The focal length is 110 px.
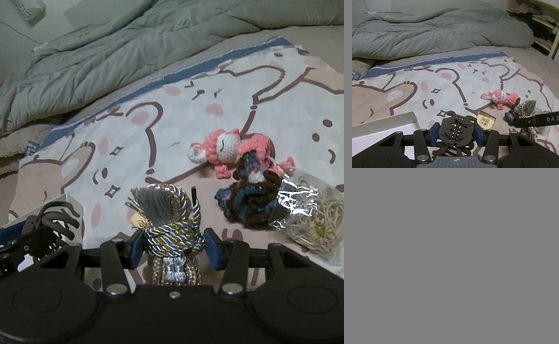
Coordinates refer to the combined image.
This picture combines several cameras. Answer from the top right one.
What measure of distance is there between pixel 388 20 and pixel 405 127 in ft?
2.59

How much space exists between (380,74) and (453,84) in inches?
13.01

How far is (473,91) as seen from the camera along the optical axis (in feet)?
1.38

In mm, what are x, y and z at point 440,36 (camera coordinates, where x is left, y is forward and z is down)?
(94, 671, -305)

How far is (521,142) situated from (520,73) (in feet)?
1.87

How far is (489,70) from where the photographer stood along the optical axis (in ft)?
1.78

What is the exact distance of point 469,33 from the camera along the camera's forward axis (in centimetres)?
75.1

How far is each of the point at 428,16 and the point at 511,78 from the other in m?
0.81

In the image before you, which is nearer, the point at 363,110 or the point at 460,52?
the point at 363,110

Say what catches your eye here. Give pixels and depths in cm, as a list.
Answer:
- white box [402,118]: 26.9 cm
- bear-print blanket [441,82]: 43.9 cm

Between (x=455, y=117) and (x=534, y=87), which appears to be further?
(x=534, y=87)

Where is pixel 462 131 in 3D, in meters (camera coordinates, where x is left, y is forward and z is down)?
(-0.008, 0.132, 0.058)

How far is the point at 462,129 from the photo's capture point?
0.13 m

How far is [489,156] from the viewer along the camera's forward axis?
5.7 cm

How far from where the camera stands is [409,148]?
235 millimetres

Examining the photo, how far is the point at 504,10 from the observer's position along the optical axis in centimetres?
124.7

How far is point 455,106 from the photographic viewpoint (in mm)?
354

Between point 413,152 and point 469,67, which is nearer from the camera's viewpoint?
point 413,152
